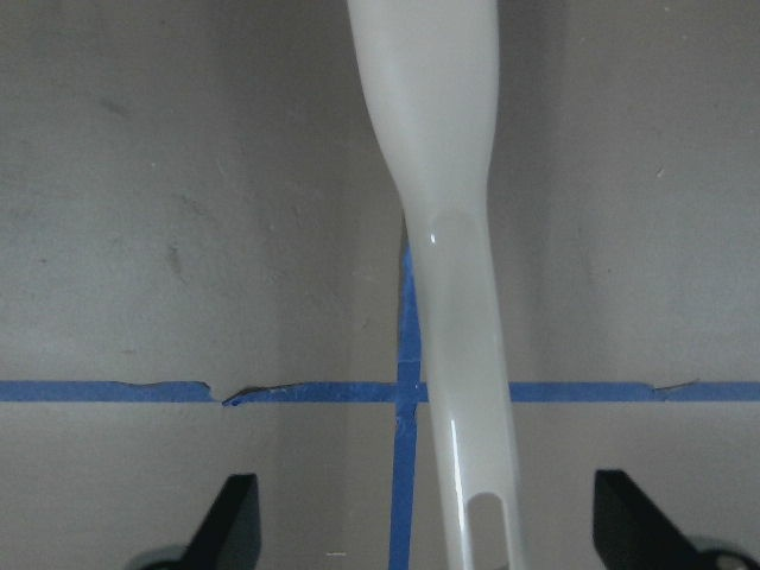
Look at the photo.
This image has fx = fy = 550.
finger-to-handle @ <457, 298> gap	5.6 centimeters.
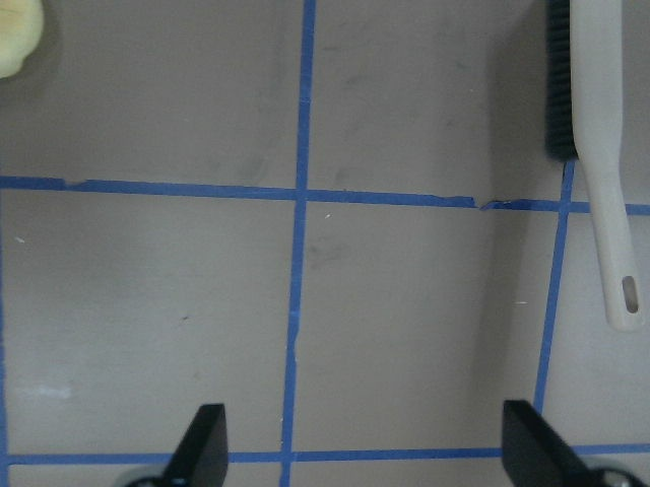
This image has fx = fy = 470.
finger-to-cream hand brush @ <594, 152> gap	31.1 centimeters.
